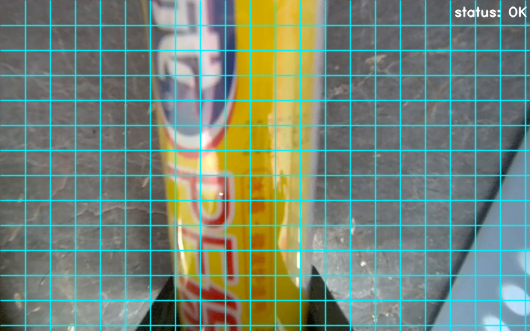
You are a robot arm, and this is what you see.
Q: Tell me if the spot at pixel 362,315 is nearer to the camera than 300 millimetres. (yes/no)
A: yes
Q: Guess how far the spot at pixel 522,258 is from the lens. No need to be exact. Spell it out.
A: one hundred seven millimetres
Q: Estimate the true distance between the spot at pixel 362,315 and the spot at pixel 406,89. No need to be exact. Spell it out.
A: one hundred one millimetres
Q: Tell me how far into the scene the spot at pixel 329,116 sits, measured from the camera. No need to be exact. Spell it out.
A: ninety-two millimetres
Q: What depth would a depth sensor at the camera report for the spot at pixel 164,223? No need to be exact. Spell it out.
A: ninety millimetres
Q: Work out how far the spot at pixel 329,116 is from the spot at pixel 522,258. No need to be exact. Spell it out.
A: ninety-one millimetres
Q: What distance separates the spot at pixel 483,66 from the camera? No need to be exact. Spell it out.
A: ninety-nine millimetres
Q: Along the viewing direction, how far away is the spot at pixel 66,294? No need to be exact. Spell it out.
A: ninety-one millimetres
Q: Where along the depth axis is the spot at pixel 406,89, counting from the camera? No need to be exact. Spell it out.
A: ninety-five millimetres
